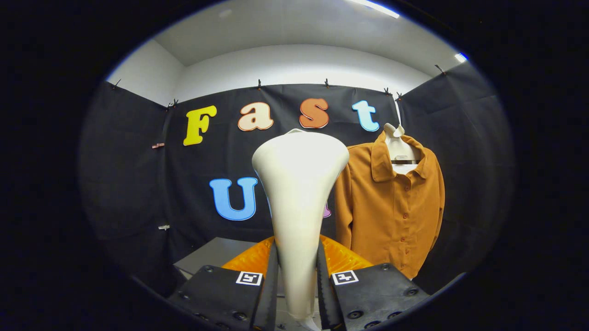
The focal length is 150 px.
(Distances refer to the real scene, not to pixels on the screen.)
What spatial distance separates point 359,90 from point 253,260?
134.2 cm

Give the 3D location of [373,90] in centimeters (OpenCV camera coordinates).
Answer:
(65.5, -80.1, 99.5)

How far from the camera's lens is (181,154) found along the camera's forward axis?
34.42 inches

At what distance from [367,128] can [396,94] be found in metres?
0.66

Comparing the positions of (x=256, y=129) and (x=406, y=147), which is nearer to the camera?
(x=406, y=147)

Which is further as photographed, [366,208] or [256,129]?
[256,129]

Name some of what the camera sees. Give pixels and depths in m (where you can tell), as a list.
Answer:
- pale hanger [399, 146]
- grey desk [216, 255]: 0.419 m
- orange-brown button-up shirt [390, 207]: 0.364 m
- white garment steamer [298, 207]: 0.112 m

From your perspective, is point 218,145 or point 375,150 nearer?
point 375,150

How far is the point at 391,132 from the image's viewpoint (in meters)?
0.40

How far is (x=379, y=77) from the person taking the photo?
1023 millimetres

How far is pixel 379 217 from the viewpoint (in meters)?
0.36

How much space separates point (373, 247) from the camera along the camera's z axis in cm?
34.8

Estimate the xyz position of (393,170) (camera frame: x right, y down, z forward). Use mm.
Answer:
(275, -5, 368)

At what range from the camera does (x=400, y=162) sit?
1.252 feet

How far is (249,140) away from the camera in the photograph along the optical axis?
3.014ft

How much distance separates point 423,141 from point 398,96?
0.61 meters

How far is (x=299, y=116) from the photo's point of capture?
94.4 cm

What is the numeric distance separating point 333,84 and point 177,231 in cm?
186.7
